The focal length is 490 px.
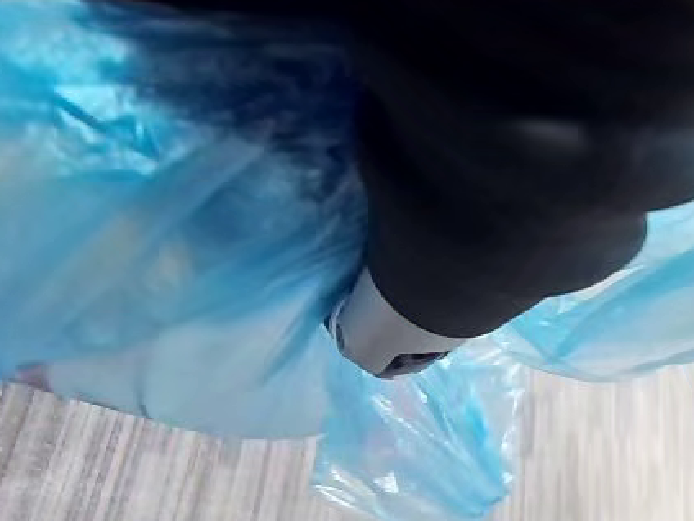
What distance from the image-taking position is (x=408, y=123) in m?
0.063

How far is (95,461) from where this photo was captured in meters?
0.603

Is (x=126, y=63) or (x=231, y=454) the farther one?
(x=231, y=454)

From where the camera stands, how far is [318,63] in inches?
3.40

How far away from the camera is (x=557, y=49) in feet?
0.156

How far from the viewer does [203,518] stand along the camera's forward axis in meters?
0.678

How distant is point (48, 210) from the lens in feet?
0.441

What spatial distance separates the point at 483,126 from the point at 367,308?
0.169 feet

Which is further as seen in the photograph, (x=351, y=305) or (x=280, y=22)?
(x=351, y=305)

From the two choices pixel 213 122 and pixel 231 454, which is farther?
pixel 231 454

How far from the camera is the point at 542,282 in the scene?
0.238ft

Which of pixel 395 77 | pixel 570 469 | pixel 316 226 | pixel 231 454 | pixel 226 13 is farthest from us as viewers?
pixel 570 469

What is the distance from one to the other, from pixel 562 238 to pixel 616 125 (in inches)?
0.61

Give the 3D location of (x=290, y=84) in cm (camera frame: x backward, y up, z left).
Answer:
(-9.0, 3.1, 1.0)

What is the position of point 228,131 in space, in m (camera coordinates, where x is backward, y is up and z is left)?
(-0.097, 0.024, 0.022)

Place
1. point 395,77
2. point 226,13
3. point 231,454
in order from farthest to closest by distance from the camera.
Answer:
1. point 231,454
2. point 226,13
3. point 395,77

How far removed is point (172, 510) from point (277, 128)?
0.687 metres

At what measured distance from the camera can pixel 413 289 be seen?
0.084 metres

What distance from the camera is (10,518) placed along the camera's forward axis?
537 millimetres

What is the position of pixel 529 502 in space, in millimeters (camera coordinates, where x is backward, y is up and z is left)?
(-1291, -650, -493)

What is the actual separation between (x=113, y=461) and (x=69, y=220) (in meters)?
0.581

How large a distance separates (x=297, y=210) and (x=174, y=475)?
0.661 metres
